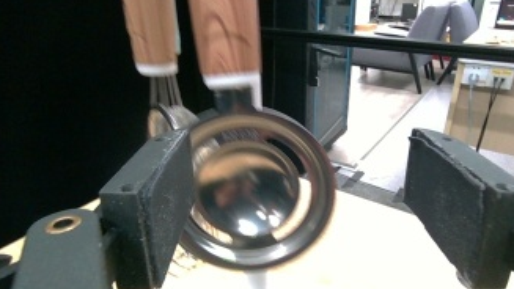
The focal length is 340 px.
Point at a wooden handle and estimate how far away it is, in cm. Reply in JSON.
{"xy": [154, 38], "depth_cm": 13.8}
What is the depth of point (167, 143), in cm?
9.1
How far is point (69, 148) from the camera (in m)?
1.12
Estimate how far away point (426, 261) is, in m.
0.43
